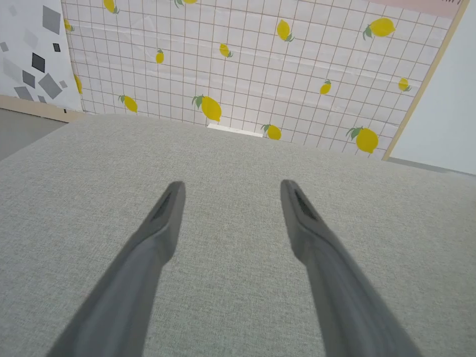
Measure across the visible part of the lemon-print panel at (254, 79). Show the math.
Physical span: about 123.8 cm
Edge pixels: (79, 79), (428, 79)
Span in pixels = 428 - 79 = 349 px
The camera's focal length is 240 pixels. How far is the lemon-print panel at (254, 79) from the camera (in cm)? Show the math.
Distance = focal length * physical span / span in pixels = 240 * 123.8 / 349 = 85.1 cm
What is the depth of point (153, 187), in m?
0.28
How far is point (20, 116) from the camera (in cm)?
112.2
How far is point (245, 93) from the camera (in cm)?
87.2
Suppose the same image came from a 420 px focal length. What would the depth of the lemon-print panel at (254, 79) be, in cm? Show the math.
Distance = focal length * physical span / span in pixels = 420 * 123.8 / 349 = 149.0 cm
